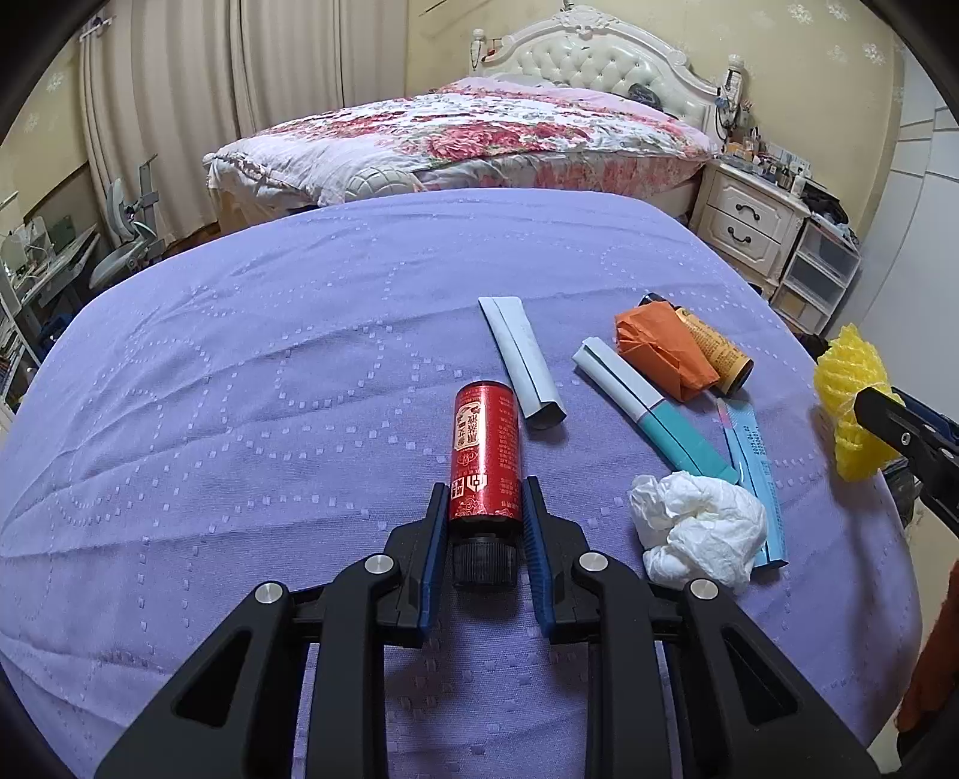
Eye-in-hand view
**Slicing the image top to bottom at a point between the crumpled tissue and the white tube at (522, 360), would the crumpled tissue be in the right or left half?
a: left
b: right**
b: right

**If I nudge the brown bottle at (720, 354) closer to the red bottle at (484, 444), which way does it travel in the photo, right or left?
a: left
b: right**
a: left

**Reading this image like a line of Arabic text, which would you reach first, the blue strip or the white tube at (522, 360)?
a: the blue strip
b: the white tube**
a: the blue strip

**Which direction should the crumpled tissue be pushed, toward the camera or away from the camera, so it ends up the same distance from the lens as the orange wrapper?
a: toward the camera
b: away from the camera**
b: away from the camera

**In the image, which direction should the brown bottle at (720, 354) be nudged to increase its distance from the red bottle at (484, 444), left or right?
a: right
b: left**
a: right

